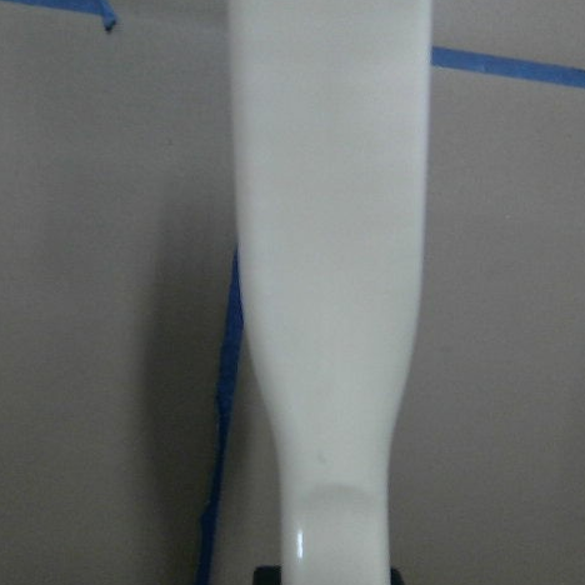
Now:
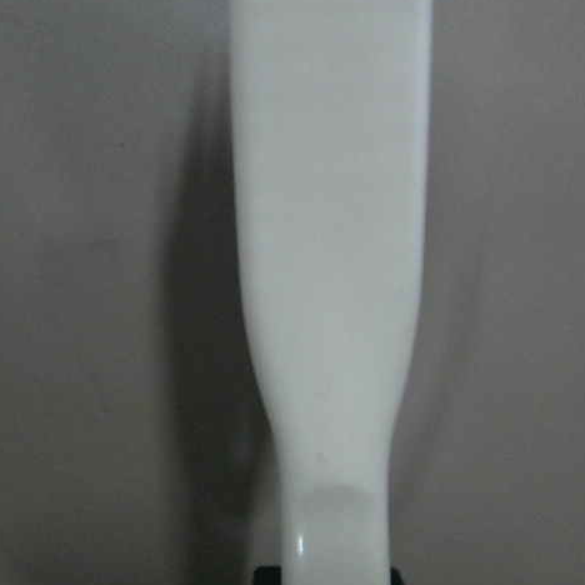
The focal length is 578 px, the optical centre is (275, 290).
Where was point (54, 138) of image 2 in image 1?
hidden
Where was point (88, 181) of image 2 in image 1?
hidden
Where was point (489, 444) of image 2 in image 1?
out of view
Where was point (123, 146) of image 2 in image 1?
hidden
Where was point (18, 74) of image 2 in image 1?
hidden
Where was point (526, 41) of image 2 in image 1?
out of view
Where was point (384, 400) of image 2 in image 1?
moved
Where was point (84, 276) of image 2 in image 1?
hidden
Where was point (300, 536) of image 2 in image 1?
moved
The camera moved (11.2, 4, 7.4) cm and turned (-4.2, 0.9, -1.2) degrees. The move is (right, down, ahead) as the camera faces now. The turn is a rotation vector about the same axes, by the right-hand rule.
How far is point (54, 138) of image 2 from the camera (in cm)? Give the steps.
Match in image 1: hidden, so can't triangulate
Depth ≈ 23.3 cm
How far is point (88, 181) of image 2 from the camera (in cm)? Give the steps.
Match in image 1: hidden, so can't triangulate
Depth ≈ 23.6 cm
